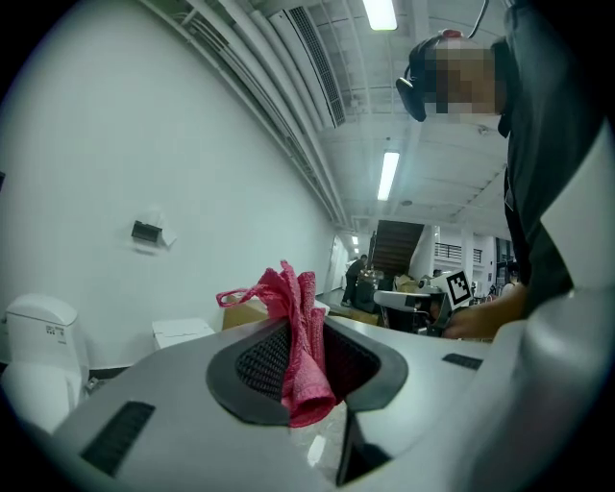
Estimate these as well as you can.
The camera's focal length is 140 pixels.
Compute the depth difference, the spot at pixel x=325, y=133 minus the spot at pixel x=288, y=328. (Unit: m)
1.60 meters
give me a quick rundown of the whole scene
A gripper is holding a crumpled pink cloth in an indoor space with white walls and exposed pipes along the ceiling. A person in dark clothes and a cap stands close on the right, with their face pixelated. There's a toilet on the left, and another person and some clutter further back.
Where along the depth axis is the spot at pixel x=391, y=272, counting from the camera, in m?
4.00 meters
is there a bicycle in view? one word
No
Seen from the camera, which is farther off, the spot at pixel x=255, y=220 or the spot at pixel x=375, y=181?
The spot at pixel x=375, y=181
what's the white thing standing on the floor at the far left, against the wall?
It's a white toilet.
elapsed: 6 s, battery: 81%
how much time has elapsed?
6 s
What distance is the cloth located at x=300, y=345 from the camera at, in m?
0.09 meters
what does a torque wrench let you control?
How tightly a bolt is turned
